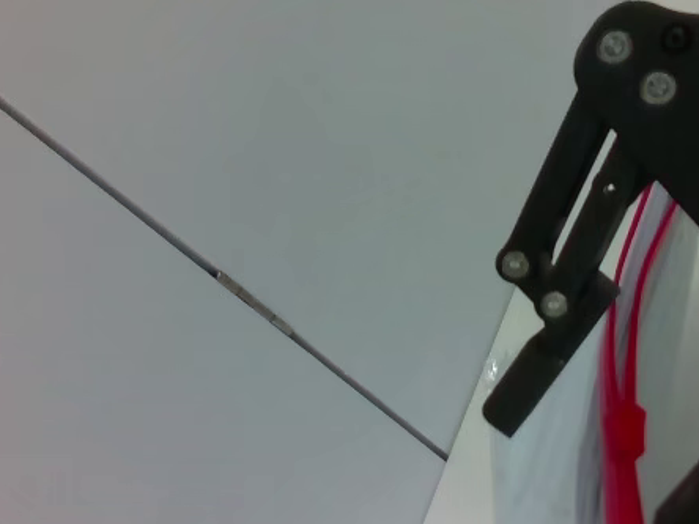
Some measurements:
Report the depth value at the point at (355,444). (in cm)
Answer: 42 cm
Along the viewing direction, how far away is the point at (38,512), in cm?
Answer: 33 cm
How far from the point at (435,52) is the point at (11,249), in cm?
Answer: 23 cm
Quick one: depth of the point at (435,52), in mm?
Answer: 460 mm
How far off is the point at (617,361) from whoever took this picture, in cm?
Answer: 42 cm
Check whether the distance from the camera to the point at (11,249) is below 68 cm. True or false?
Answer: true
